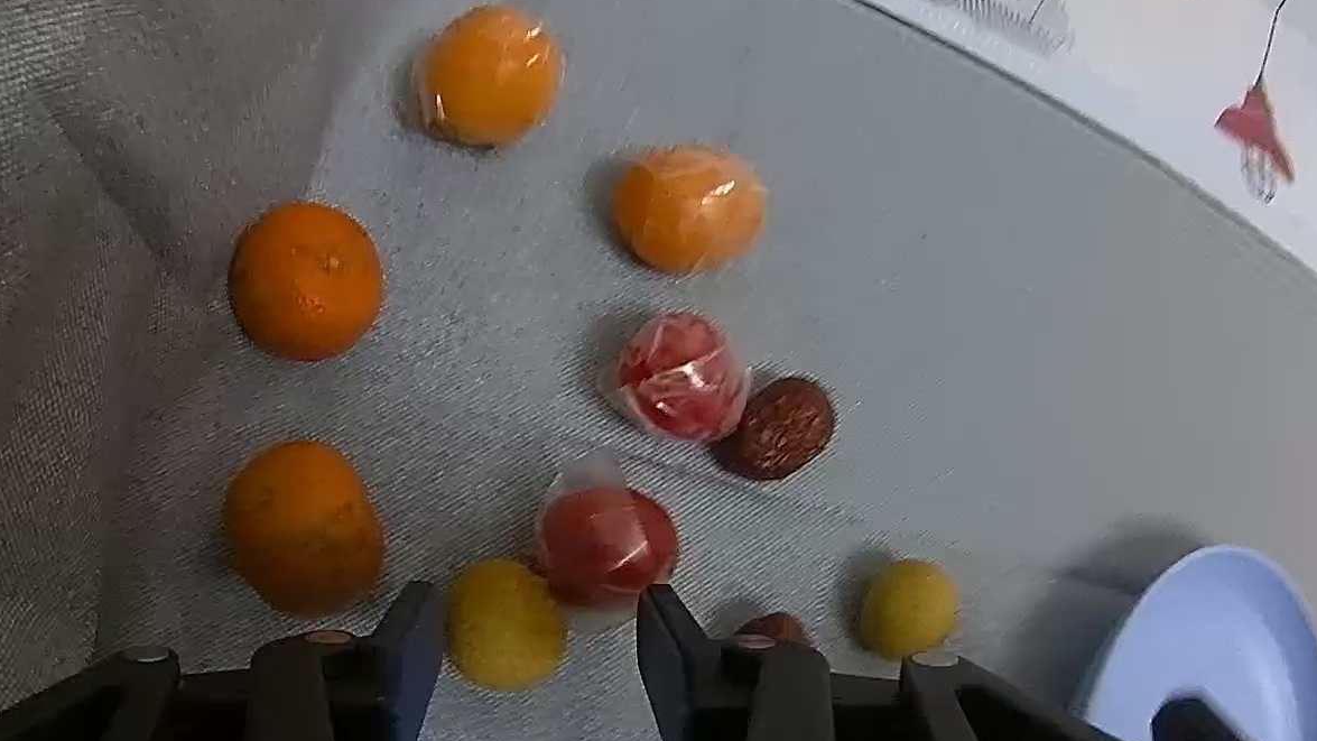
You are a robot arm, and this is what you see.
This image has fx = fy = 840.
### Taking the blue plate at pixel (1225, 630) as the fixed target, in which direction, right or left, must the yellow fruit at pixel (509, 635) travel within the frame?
Right.

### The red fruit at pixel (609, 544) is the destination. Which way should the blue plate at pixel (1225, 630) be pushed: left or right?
Left.

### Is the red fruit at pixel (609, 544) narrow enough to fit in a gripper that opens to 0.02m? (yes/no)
No.

